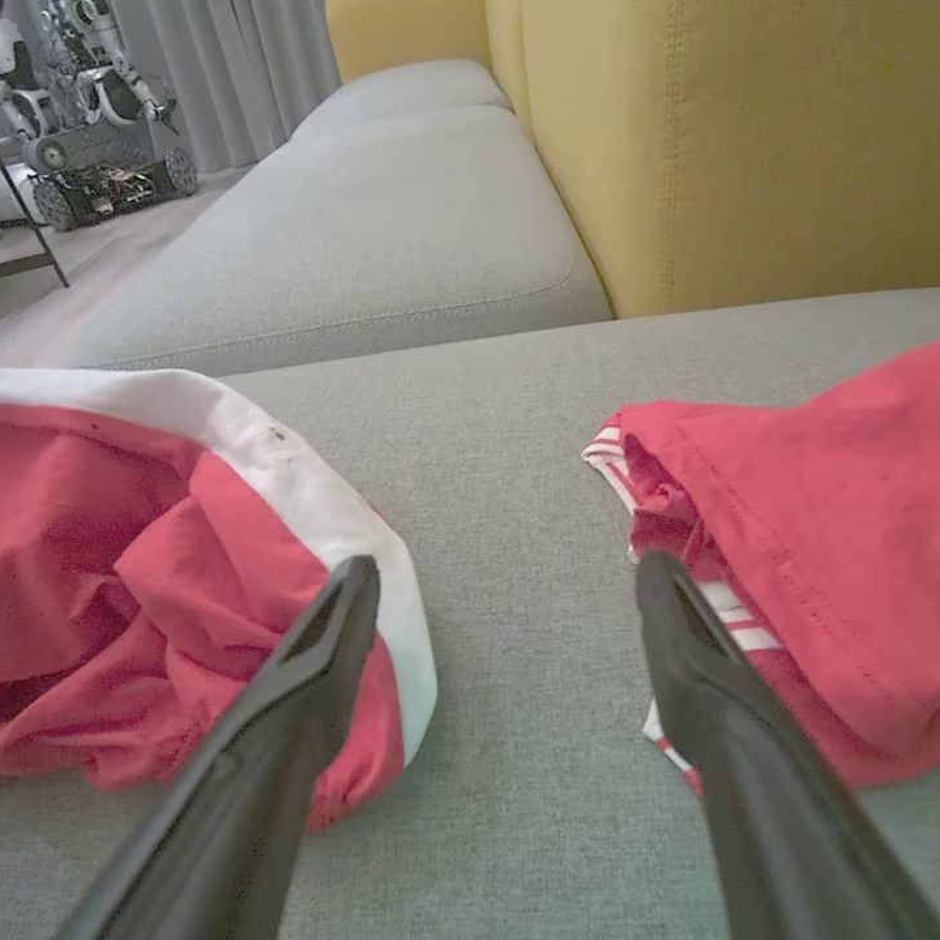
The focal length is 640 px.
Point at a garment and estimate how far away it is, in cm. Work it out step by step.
Position in the image: (52, 573)
Opposite edges: (18, 370), (49, 770)
Size in the image = √((49 − 18)² + (770 − 370)²) = 401 px
Physical size ≈ 13.0 cm
Depth = focal length × physical size / size in the image = 640 × 13.0 / 401 = 20.7 cm
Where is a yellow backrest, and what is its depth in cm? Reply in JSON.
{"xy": [772, 132], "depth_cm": 46.5}
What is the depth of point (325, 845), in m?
0.185
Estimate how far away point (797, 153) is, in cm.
47.2
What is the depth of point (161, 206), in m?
2.900
